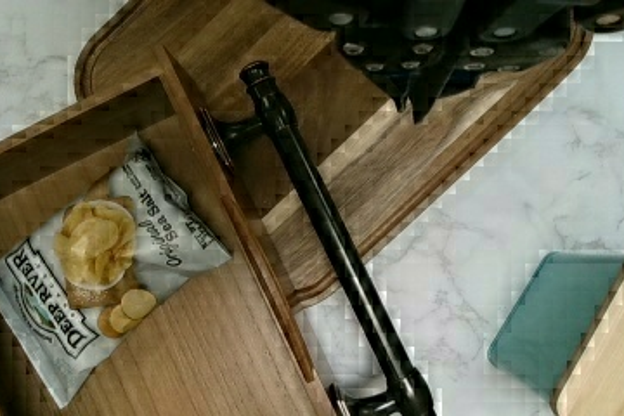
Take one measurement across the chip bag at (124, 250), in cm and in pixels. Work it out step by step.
Real size ≈ 17.4 cm
Opposite edges: (19, 341), (187, 196)
Apparent size = √((187 − 19)² + (341 − 196)²) = 222 px
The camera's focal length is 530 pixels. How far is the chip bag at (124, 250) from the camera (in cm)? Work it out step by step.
Distance from the camera = focal length × real size ÷ apparent size = 530 × 17.4 ÷ 222 = 41.5 cm
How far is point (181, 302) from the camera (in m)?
0.445
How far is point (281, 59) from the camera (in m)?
0.470
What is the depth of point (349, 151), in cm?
46.4
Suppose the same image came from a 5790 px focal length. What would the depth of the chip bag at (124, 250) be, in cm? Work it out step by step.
Distance from the camera = focal length × real size ÷ apparent size = 5790 × 17.4 ÷ 222 = 453.8 cm
